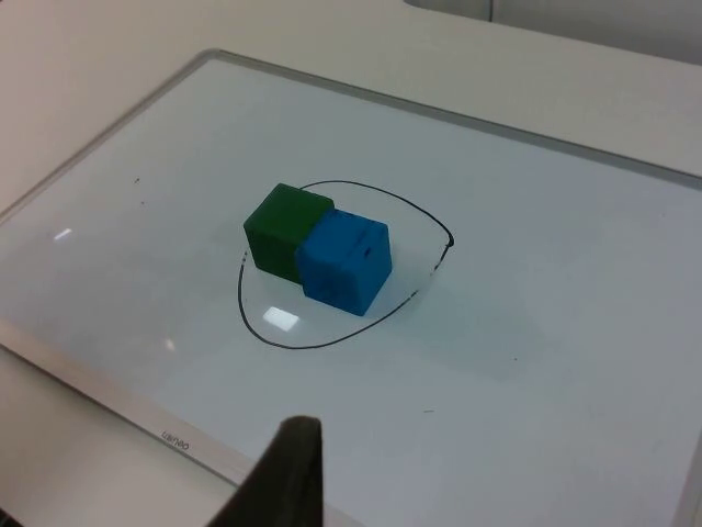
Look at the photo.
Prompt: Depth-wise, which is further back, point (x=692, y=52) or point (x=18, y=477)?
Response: point (x=692, y=52)

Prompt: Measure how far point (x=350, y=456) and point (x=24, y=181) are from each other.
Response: 421 millimeters

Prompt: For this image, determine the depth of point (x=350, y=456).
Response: 412 millimeters

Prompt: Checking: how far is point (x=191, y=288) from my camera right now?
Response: 517 millimeters

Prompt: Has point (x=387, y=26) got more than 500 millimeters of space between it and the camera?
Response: yes

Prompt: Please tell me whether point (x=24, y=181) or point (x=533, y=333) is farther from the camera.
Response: point (x=24, y=181)

